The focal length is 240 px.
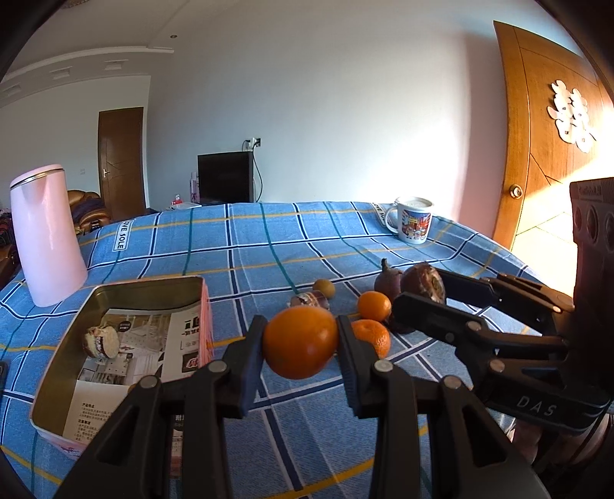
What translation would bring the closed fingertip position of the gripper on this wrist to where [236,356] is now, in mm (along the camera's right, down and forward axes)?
(-25, 2, -45)

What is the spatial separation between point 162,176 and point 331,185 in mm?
2880

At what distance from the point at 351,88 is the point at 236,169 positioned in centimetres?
101.5

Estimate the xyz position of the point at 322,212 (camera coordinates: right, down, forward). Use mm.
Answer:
(52, -115, 533)

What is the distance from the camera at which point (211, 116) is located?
189.6 centimetres

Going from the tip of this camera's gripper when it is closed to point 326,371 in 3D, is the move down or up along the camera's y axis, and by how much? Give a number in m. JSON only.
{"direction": "down", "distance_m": 0.061}

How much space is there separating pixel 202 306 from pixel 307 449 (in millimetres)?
146

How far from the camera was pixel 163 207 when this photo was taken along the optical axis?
10.510 ft

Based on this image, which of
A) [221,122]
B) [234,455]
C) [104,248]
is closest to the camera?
[234,455]

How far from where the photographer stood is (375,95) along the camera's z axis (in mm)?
1027

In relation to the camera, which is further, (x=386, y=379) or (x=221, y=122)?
(x=221, y=122)

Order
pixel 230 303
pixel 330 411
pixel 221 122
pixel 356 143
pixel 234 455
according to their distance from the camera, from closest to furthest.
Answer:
pixel 234 455
pixel 330 411
pixel 230 303
pixel 356 143
pixel 221 122

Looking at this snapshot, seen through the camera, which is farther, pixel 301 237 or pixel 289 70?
pixel 289 70

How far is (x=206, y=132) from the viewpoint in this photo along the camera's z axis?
2.011m

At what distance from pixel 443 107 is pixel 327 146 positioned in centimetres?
75.4

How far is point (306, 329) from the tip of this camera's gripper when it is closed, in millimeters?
33

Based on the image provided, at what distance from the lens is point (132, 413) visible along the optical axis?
4.8cm

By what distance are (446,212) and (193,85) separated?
9.218 ft

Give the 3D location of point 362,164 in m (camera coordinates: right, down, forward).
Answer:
(0.358, -0.573, 1.246)

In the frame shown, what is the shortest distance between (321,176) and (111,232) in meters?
1.287

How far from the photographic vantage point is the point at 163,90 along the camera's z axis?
93.70 inches

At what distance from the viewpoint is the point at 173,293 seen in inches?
9.47

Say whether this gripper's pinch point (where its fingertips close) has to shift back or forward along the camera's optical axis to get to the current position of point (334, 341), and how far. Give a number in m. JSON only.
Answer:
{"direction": "back", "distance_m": 0.029}

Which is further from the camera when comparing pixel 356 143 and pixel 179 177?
pixel 179 177

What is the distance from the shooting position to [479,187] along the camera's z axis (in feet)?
2.790

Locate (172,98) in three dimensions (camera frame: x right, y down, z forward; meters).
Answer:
(-1.742, -2.245, 2.264)

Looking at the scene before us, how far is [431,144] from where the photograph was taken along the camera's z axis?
3.151 feet
